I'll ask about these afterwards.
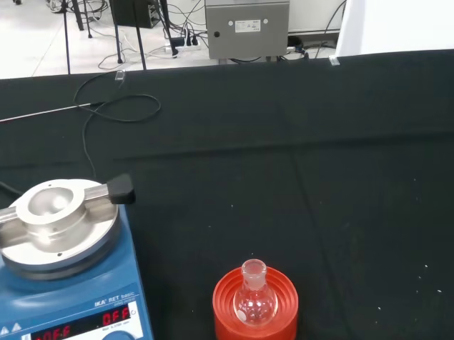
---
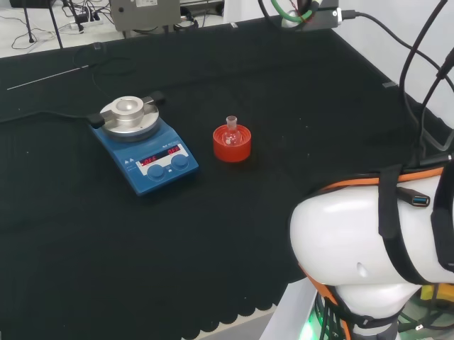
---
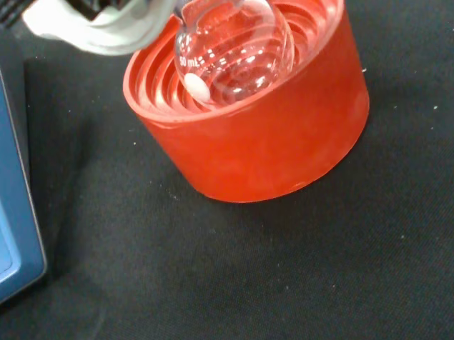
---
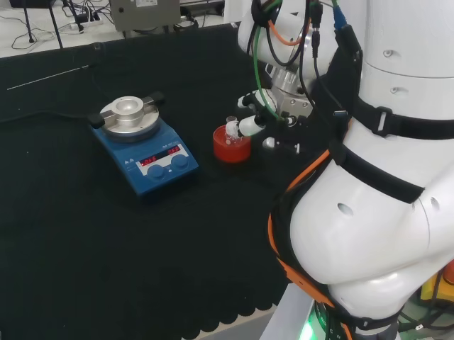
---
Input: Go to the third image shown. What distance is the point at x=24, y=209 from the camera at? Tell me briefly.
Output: 200 mm from the camera.
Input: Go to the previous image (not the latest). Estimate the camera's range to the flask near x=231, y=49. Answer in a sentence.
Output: The depth is 167 mm.
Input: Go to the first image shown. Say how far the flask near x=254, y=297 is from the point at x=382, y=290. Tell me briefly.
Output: Somewhere around 179 mm.
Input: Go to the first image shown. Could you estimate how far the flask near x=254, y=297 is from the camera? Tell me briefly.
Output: 468 mm, roughly.
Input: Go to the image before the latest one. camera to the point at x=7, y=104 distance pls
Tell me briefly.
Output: About 252 mm from the camera.
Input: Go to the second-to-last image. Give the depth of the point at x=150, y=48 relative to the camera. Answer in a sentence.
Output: It's about 201 mm away.
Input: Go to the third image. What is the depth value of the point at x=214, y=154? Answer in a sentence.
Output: Its depth is about 162 mm.
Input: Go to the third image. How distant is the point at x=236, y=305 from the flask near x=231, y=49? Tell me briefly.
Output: Somewhere around 95 mm.
